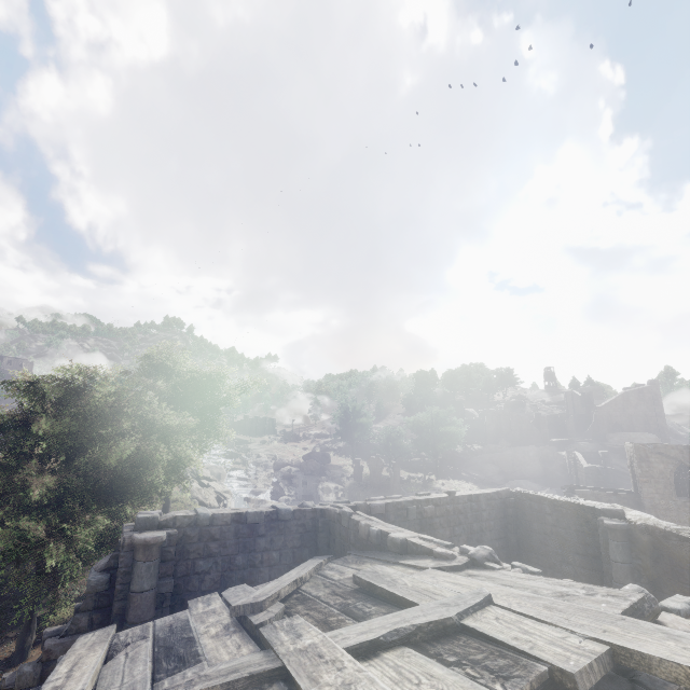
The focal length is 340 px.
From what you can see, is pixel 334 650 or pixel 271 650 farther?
pixel 271 650

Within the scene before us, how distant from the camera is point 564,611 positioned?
4.35 metres

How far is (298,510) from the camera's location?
1149 centimetres

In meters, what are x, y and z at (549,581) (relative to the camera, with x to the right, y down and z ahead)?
(3.16, 3.66, 5.34)

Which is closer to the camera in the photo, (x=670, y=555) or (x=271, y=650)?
(x=271, y=650)

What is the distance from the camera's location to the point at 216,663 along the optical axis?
481cm

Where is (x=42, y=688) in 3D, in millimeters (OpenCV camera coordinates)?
(-4212, 4782, 4805)

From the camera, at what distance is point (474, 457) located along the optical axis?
68.4 meters

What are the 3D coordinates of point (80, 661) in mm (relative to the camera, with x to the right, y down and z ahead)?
(-4309, 5152, 5617)

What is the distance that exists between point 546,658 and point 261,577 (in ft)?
30.2

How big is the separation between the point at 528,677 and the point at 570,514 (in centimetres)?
1333

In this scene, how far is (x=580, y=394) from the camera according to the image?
7750 centimetres

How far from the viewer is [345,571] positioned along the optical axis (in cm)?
809

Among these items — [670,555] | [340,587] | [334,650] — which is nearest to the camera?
[334,650]

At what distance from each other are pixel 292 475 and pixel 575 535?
50.5 m

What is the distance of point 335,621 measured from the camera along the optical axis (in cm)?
547

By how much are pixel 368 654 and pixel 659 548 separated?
42.4 ft

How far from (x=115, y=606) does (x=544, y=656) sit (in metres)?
9.71

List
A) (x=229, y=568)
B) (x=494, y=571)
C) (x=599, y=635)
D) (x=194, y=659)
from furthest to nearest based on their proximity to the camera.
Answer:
(x=229, y=568) > (x=494, y=571) > (x=194, y=659) > (x=599, y=635)

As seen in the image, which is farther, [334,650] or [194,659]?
[194,659]

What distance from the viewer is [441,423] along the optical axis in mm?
63844

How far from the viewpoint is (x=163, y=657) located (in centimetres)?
546

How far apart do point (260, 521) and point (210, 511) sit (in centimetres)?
153
